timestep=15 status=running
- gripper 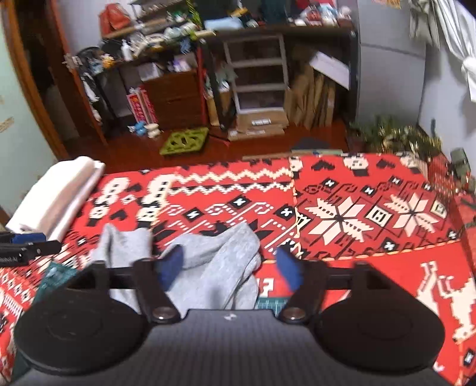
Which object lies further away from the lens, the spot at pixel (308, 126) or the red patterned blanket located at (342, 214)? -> the spot at pixel (308, 126)
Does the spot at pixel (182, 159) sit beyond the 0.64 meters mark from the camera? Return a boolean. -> true
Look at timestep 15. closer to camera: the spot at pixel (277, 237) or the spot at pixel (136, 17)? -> the spot at pixel (277, 237)
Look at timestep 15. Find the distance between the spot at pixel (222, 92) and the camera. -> 1.63 meters
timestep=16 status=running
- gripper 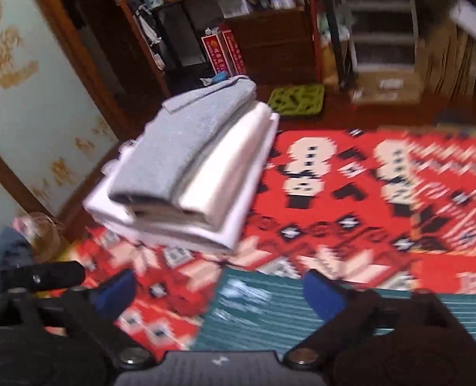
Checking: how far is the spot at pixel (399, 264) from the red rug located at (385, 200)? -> 0.09 meters
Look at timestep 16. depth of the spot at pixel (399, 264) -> 0.27 meters
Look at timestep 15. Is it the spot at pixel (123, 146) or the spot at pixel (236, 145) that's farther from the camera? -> the spot at pixel (123, 146)
